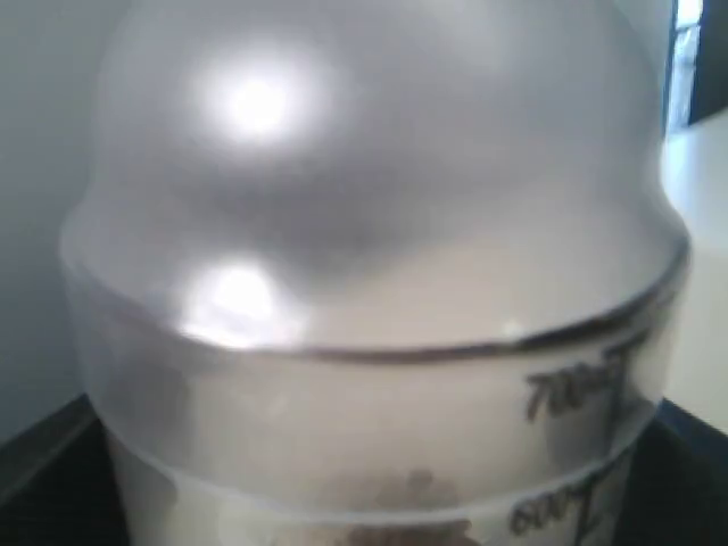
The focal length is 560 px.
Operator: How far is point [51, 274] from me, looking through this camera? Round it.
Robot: 0.74 metres
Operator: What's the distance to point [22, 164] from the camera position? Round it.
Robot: 0.69 metres
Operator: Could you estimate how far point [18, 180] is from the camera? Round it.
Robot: 0.69 metres
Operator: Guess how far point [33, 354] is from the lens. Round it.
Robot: 0.76 metres
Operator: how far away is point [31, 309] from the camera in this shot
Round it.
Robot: 0.74 metres
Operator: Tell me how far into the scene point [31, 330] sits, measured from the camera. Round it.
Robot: 0.75 metres
